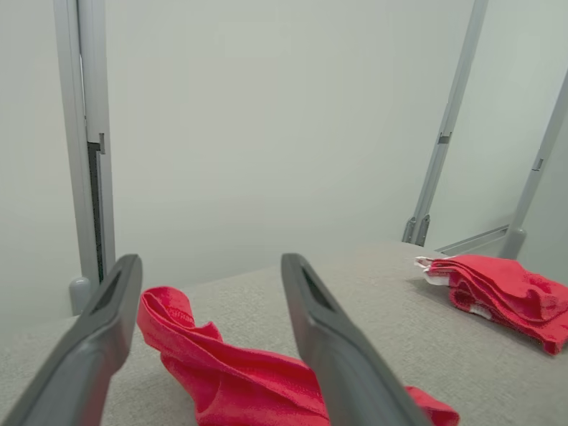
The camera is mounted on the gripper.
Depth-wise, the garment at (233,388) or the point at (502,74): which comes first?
garment at (233,388)
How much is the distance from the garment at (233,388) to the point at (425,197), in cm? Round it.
114
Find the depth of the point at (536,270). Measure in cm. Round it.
113
